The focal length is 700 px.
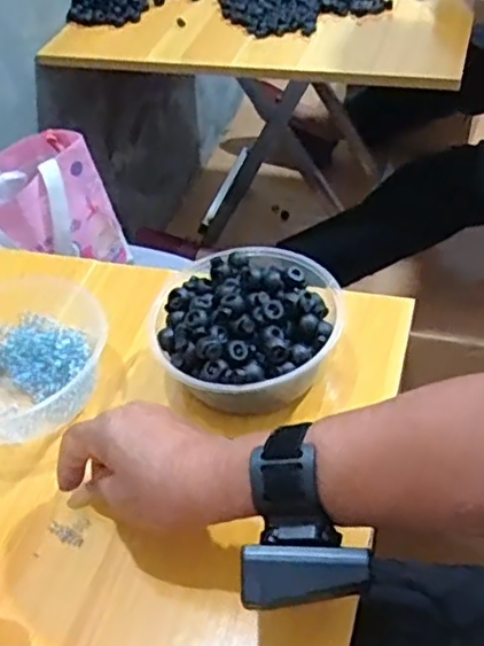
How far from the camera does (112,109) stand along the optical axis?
1.23 m

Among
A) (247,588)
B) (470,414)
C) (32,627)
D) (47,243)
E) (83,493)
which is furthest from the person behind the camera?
(47,243)

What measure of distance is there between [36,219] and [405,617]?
589 mm

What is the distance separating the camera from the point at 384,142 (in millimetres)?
1433

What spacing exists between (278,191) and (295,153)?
342 mm

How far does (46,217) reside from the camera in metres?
0.80

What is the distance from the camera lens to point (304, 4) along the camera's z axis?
998mm

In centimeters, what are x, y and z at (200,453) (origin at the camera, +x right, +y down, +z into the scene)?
(-2.4, 7.5, 39.7)

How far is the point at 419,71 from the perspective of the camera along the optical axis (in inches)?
39.75

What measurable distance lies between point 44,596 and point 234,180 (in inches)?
45.99

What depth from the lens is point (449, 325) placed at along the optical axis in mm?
1211

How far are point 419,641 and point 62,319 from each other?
1.180 ft

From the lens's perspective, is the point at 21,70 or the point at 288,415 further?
the point at 21,70

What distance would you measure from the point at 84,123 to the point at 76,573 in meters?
0.88

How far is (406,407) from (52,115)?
33.89 inches

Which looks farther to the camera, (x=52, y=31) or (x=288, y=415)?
(x=52, y=31)

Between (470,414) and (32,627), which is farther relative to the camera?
(32,627)

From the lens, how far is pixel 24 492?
1.614 feet

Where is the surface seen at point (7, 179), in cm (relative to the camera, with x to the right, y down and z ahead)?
(-28.1, -17.2, 83.9)

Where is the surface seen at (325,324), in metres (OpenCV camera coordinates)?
(0.060, 0.001, 0.502)

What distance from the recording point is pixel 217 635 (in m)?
0.41

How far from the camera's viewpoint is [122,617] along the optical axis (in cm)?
41.9

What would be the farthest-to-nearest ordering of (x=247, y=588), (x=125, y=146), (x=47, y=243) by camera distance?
(x=125, y=146) → (x=47, y=243) → (x=247, y=588)
